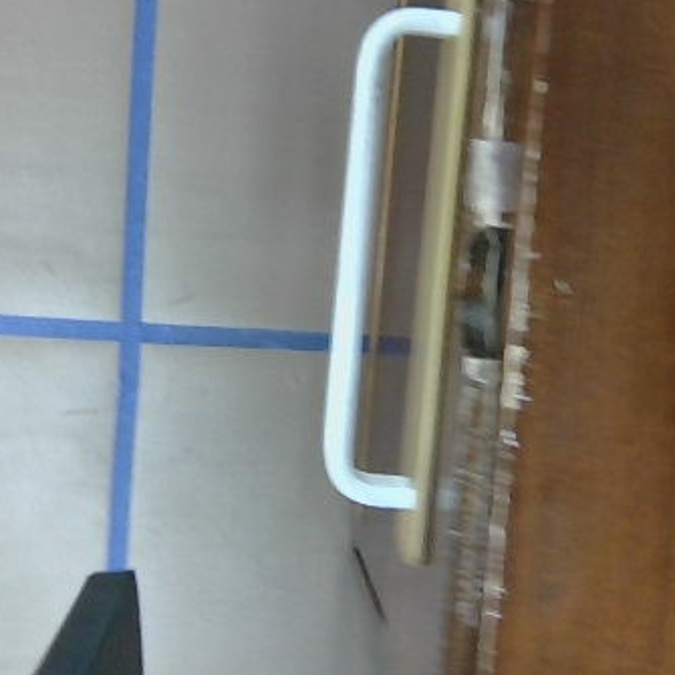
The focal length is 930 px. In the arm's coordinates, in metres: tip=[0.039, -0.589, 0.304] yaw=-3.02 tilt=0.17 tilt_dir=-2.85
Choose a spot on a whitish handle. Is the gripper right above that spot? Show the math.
Whitish handle: at (387, 490)
Spot straight below the gripper: (270, 317)
Offset right in the picture ≈ 0.025 m
Offset up in the picture ≈ -0.035 m
Picture right, in the arm's axes = (cos(yaw), sin(yaw)) = (cos(-3.02), sin(-3.02)) = (-0.993, -0.121)
Picture up, in the arm's axes = (-sin(yaw), cos(yaw)) = (0.121, -0.993)
Move = offset right × picture right + offset up × picture up = 0.025 × (-0.993, -0.121) + (-0.035) × (0.121, -0.993) = (-0.029, 0.032) m
Goal = tip + move = (0.039, -0.589) + (-0.029, 0.032) = (0.010, -0.557) m
Distance to move = √((-0.029)² + 0.032²) = 0.043 m
Lined up (within 0.02 m)? 0.043 ≥ 0.02, so no
